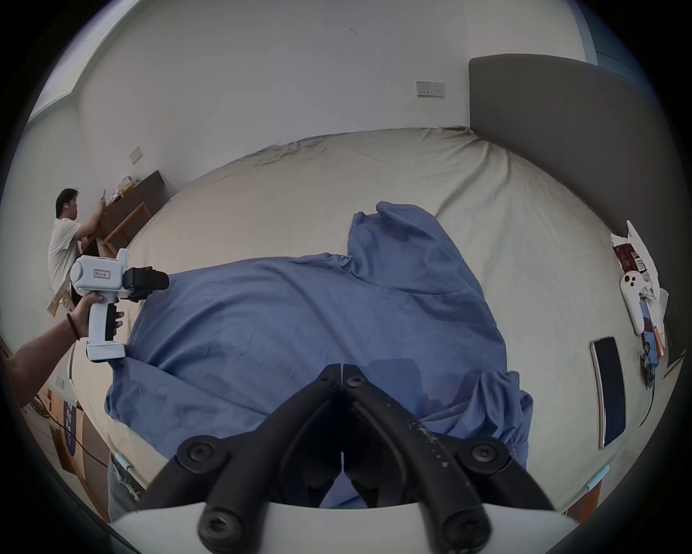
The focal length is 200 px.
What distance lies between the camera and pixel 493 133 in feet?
2.269

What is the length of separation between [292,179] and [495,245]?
0.565 metres

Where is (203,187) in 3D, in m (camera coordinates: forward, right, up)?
(0.850, -0.761, 0.483)

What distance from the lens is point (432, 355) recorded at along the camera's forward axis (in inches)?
6.99

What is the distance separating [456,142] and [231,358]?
1.033 m

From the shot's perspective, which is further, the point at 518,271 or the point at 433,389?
the point at 518,271

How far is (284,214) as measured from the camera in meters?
0.420

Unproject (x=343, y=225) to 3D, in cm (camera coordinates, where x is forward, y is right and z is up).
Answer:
(35.2, -0.5, 9.1)

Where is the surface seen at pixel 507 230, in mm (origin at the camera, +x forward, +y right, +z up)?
(285, 289, 84)

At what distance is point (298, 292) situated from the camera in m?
0.242

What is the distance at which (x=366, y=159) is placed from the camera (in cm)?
59.6

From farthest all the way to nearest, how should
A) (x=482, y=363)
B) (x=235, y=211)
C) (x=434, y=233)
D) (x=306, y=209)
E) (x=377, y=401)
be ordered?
1. (x=235, y=211)
2. (x=306, y=209)
3. (x=434, y=233)
4. (x=482, y=363)
5. (x=377, y=401)

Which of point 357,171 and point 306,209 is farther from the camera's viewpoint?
point 357,171

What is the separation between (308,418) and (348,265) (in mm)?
212

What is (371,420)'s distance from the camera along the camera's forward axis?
0.062m

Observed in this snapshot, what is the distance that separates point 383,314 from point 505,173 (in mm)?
607

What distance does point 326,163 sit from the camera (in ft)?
2.048

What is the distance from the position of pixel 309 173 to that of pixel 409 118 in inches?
34.12

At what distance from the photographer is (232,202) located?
0.553 m

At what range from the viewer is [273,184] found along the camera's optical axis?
1.874 ft

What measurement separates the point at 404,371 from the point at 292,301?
14.5 centimetres

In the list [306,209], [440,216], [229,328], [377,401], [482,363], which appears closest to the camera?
[377,401]

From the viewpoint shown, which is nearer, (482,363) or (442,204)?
(482,363)
